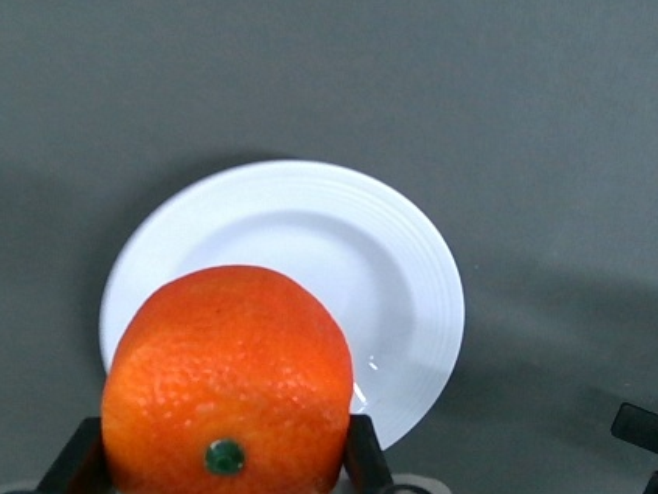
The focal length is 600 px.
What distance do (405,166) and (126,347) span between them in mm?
268

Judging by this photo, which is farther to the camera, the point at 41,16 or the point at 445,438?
the point at 445,438

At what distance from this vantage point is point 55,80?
322 mm

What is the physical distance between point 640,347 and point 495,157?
190mm

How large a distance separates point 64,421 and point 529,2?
1.301ft

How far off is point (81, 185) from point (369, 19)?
0.19 meters

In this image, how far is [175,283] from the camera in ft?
0.51

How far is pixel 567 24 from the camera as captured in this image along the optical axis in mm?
366

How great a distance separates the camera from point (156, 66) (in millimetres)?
330

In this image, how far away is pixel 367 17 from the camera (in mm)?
343

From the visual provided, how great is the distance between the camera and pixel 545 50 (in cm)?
36.9

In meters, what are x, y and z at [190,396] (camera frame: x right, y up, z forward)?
(-0.030, -0.032, 0.127)

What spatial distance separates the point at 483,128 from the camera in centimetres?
37.9

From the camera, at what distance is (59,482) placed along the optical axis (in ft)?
0.39

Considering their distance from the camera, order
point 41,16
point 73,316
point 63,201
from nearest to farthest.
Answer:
point 41,16 → point 63,201 → point 73,316

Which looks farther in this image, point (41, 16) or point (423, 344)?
point (423, 344)

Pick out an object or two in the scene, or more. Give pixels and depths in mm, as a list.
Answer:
- orange (227, 407): 128 mm
- plate (386, 283): 381 mm

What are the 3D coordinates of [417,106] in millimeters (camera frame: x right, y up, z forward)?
(52, 84, 367)
